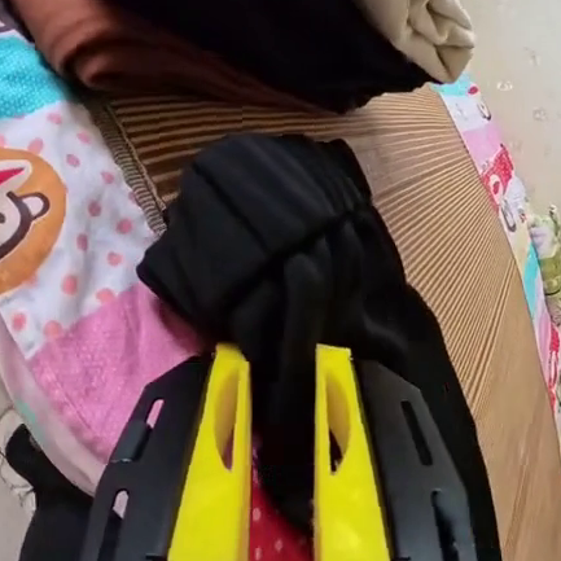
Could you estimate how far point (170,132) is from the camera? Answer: Somewhere near 22.7 centimeters.
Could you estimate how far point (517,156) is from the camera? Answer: Somewhere near 127.6 centimeters.
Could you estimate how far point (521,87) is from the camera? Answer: Somewhere near 117.1 centimeters.
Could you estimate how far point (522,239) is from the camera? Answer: Somewhere near 101.0 centimeters.
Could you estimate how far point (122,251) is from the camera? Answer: Somewhere near 17.7 centimeters.
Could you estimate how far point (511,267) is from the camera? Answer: Somewhere near 75.3 centimeters.
